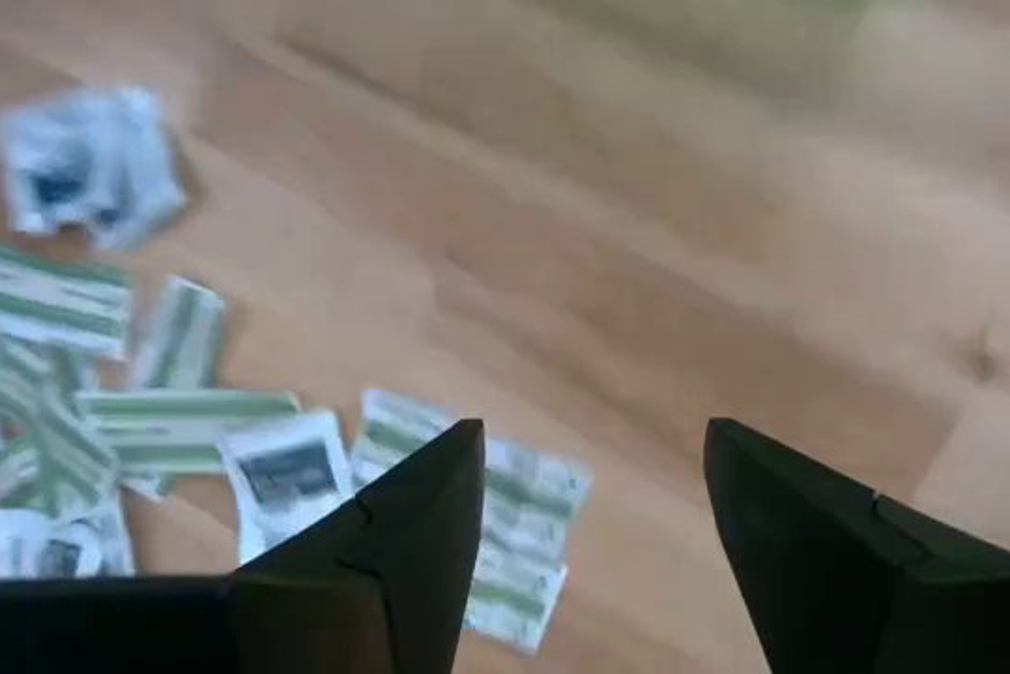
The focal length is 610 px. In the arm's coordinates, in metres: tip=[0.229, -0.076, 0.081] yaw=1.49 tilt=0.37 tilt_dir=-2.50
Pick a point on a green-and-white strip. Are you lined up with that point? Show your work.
Green-and-white strip: at (21, 296)
Spot straight below the gripper: (649, 366)
Error right in the image ≈ -0.255 m
Error up in the image ≈ 0.023 m
Image right, in the arm's axes = (cos(yaw), sin(yaw)) = (cos(1.49), sin(1.49)) = (0.081, 0.997)
Image up, in the arm's axes = (-sin(yaw), cos(yaw)) = (-0.997, 0.081)
Move = error right × image right + error up × image up = -0.255 × (0.081, 0.997) + 0.023 × (-0.997, 0.081) = (-0.044, -0.252) m
Target = tip + move = (0.229, -0.076) + (-0.044, -0.252) = (0.185, -0.328) m
Length of the move = √((-0.044)² + (-0.252)²) = 0.256 m
Lined up (within 0.02 m)? 0.256 ≥ 0.02, so no
